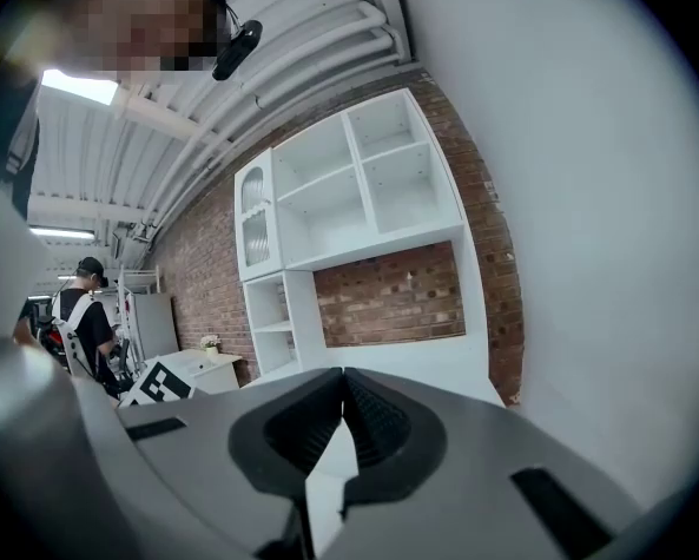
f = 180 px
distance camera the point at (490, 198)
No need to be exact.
0.67 metres

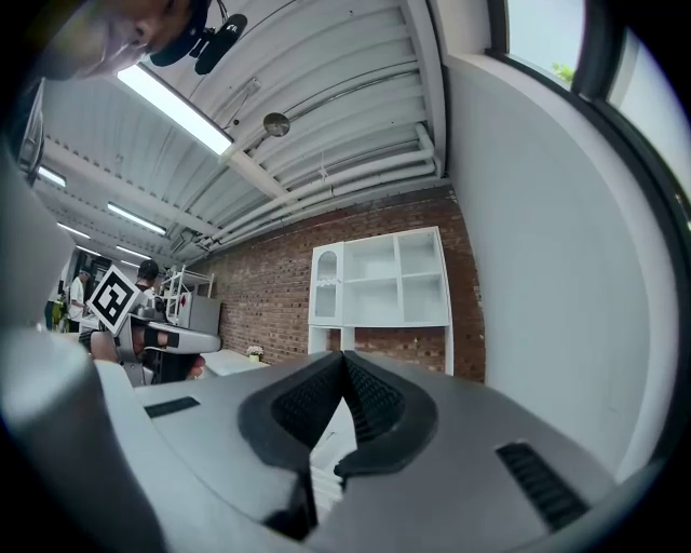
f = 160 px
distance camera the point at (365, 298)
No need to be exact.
1.29 metres

